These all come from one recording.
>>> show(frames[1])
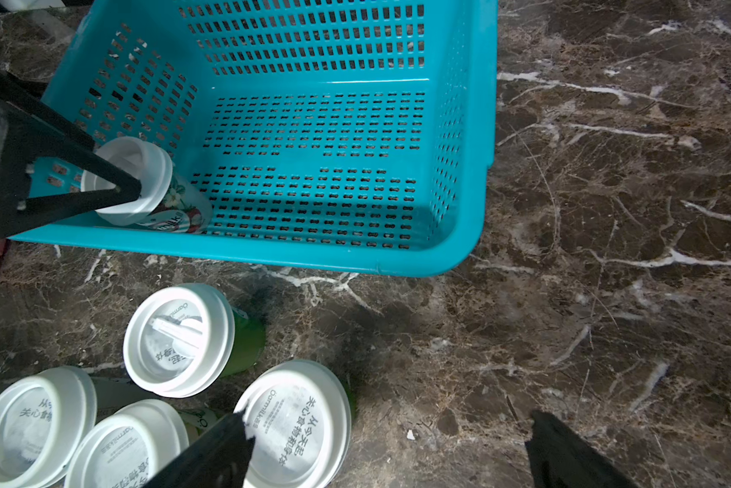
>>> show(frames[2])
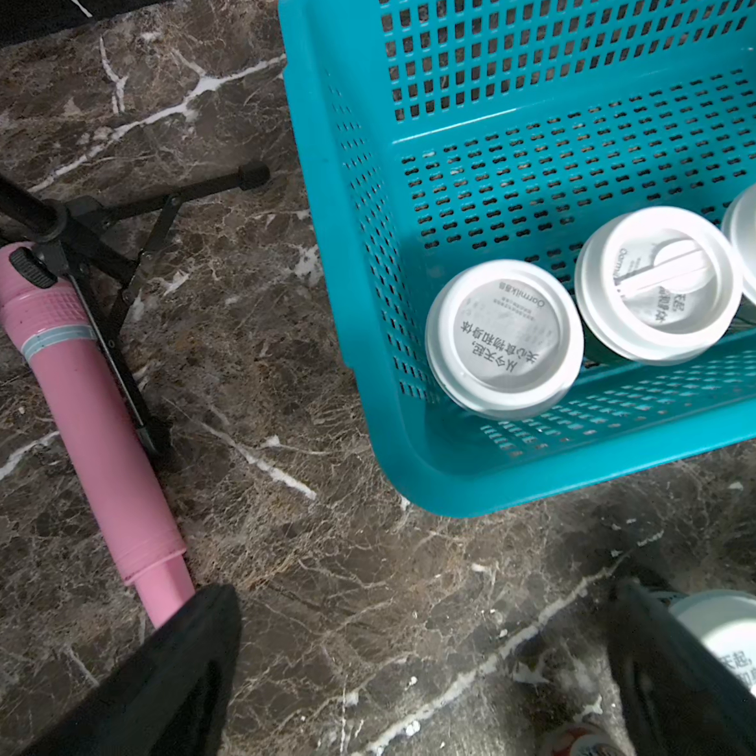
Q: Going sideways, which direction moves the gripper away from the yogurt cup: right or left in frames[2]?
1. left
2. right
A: 1
